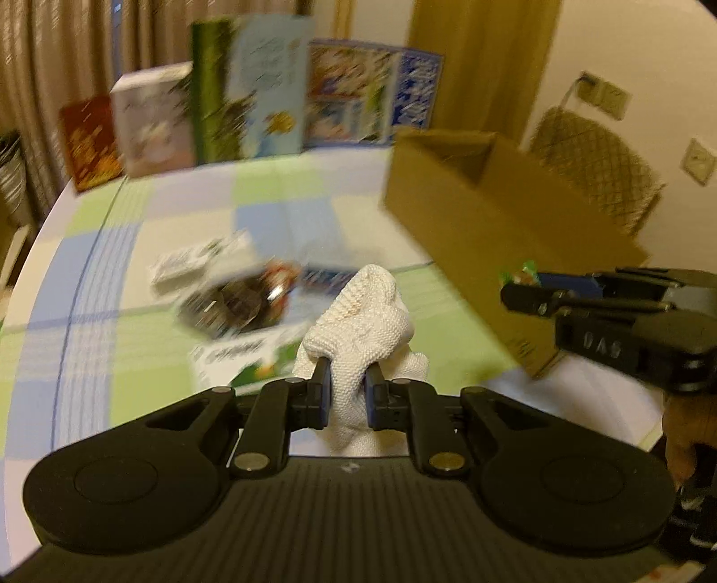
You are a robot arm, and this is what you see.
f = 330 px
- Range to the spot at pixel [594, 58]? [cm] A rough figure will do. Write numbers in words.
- fifty-eight centimetres
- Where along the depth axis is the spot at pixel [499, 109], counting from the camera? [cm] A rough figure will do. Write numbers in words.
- eighty-two centimetres
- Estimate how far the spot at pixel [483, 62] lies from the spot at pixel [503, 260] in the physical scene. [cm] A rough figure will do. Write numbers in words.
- seventy centimetres
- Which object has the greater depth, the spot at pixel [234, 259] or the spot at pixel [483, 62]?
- the spot at pixel [483, 62]
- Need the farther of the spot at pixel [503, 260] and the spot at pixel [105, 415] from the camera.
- the spot at pixel [503, 260]
